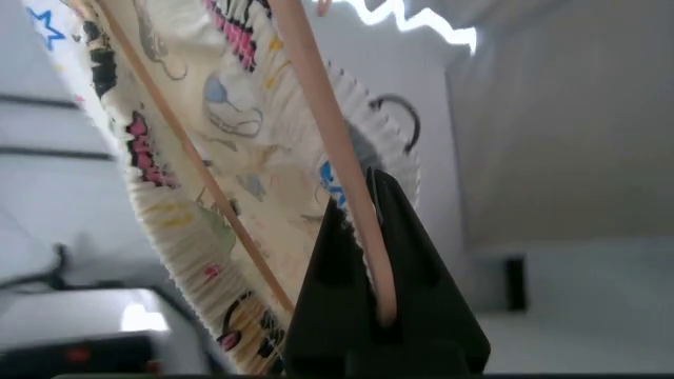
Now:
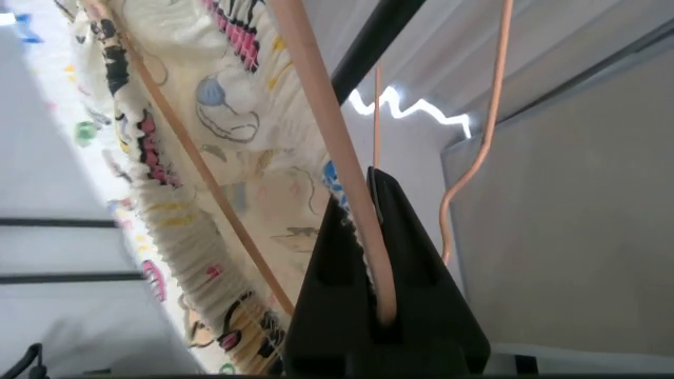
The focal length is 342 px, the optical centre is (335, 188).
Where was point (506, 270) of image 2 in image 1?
[501, 180]
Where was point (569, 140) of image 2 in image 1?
[574, 43]
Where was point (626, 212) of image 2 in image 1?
[622, 108]
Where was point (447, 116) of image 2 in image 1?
[454, 28]
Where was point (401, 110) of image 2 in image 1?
[406, 18]
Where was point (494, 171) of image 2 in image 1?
[497, 84]
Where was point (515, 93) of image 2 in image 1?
out of view
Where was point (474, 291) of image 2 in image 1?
[470, 204]
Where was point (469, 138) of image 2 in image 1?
[474, 55]
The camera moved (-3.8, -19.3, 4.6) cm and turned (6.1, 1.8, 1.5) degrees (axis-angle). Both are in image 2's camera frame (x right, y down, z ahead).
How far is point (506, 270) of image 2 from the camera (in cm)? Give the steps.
Match in image 1: (501, 180)
Lens distortion: small
With the camera's turn undone = (501, 180) rotated by (-6.1, -1.8, -1.5) degrees = (489, 212)
Disparity in y = 212 - 270 = -58 px
Pixels from centre = 212 - 188 = 24 px
Depth = (focal length * move down - pixels from centre * move ahead) / disparity = (342 * (-19.3) - 24 * 4.6) / (-58) = (-6600.6 - 110.4) / (-58) = -6711 / (-58) = 115.7 cm
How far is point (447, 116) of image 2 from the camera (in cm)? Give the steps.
Match in image 1: (454, 28)
Lens distortion: small
With the camera's turn undone = (454, 28) rotated by (-6.1, -1.8, -1.5) degrees = (434, 69)
Disparity in y = 69 - 116 = -47 px
Pixels from centre = 69 - 188 = -119 px
Depth = (focal length * move down - pixels from centre * move ahead) / disparity = (342 * (-19.3) - (-119) * 4.6) / (-47) = (-6600.6 - (-547.4)) / (-47) = -6053.2 / (-47) = 128.8 cm
